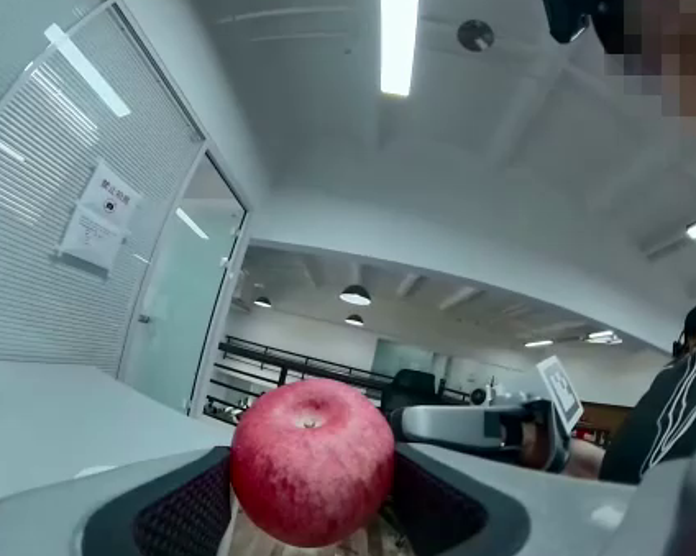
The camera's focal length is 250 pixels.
Q1. camera distance: the apple less than the spot at (199, 223)? (Y/N)
A1. Y.

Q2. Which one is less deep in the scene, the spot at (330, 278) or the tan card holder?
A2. No tan card holder in this image.

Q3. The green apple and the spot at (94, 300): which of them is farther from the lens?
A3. No green apple visible.

Q4. I want the one farther from the camera, the spot at (242, 197) or the spot at (480, 184).
A4. spot at (480, 184)

